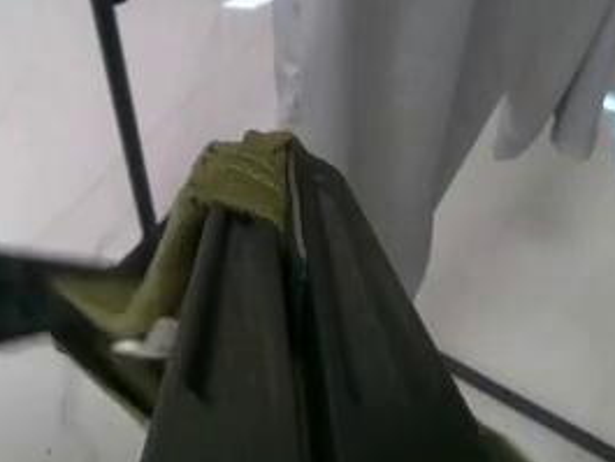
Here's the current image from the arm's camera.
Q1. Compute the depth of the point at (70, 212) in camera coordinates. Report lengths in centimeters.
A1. Roughly 117.8 centimeters.

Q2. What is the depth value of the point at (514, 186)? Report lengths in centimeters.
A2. I'd estimate 124.3 centimeters.

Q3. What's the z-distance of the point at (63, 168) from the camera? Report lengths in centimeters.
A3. The point at (63, 168) sits about 123.4 centimeters away.

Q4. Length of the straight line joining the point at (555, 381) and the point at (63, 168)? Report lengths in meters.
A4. ~0.812 meters

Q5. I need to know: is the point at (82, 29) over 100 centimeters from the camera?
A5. Yes.

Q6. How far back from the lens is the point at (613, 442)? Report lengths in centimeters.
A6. Roughly 98.9 centimeters.

